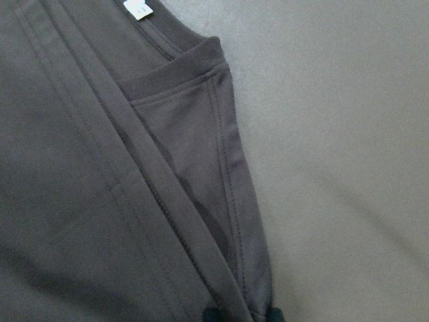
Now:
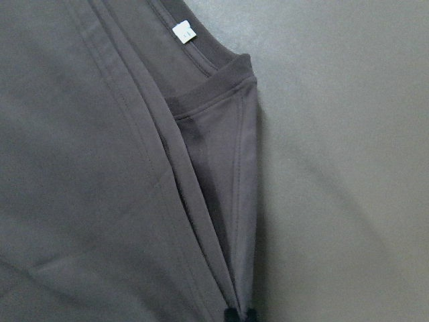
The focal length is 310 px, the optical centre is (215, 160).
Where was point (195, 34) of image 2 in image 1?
[152, 11]
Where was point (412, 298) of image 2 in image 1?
out of view
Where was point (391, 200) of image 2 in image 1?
[396, 200]
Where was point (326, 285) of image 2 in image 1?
[321, 313]
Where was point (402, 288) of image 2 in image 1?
[418, 312]
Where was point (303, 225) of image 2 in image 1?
[289, 235]
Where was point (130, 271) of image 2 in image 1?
[65, 305]
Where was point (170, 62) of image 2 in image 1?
[123, 43]
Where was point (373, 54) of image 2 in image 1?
[362, 27]
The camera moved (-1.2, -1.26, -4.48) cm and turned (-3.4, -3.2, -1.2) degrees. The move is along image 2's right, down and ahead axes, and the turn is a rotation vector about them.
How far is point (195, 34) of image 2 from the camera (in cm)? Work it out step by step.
Match in image 1: (152, 11)
Lens distortion: small
Without the rotation = (152, 11) rotated by (3.4, 3.2, 1.2) degrees = (172, -12)
Shift in y = -12 - 34 = -46 px
Pixels from centre = -12 - 160 = -172 px
Depth = (focal length * move down - pixels from centre * move ahead) / shift = (310 * (-1.26) - (-172) * (-4.48)) / (-46) = (-390.6 - 770.56) / (-46) = -1161.16 / (-46) = 25.2 cm
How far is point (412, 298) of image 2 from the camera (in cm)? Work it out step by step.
Match in image 1: out of view, so can't triangulate
Estimated depth ~ 18.6 cm
